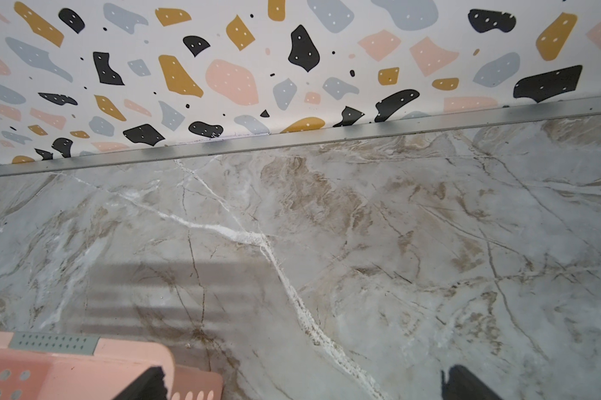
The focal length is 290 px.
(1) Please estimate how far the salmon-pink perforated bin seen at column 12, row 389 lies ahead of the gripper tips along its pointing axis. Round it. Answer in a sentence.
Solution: Moving straight along its axis, the tool tip reaches the level of the salmon-pink perforated bin seen at column 12, row 389 after 0.10 meters.
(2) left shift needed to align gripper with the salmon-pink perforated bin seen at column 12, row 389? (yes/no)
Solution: yes
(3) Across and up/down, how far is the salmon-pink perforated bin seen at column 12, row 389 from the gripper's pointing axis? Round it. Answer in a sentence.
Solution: In the gripper's frame, pointing the fingers straight at the salmon-pink perforated bin seen at column 12, row 389 calls for a shift of 0.25 meters left and 0.15 meters down.
